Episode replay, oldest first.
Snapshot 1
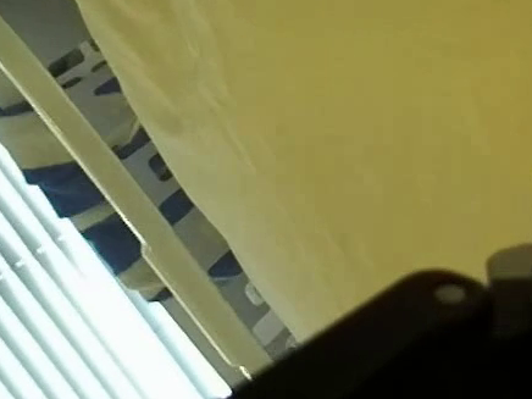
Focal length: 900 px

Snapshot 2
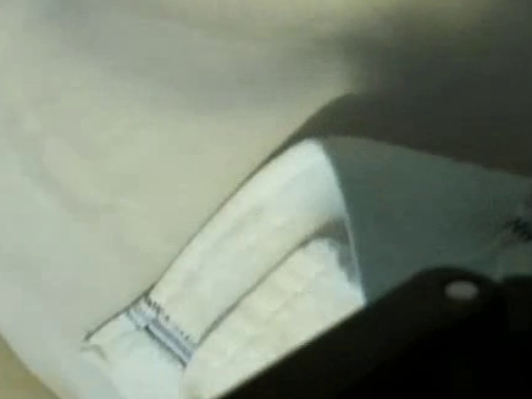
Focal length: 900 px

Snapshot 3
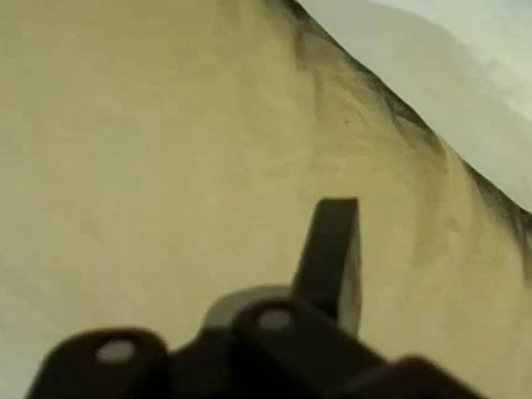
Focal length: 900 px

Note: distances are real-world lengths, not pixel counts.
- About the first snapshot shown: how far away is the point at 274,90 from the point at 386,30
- 89 mm
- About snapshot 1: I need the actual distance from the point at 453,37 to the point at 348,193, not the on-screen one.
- 119 mm
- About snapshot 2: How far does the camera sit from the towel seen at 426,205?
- 205 mm
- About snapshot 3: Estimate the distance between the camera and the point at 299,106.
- 411 mm
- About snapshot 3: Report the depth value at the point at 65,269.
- 473 mm
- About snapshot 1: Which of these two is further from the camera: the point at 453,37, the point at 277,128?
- The point at 277,128
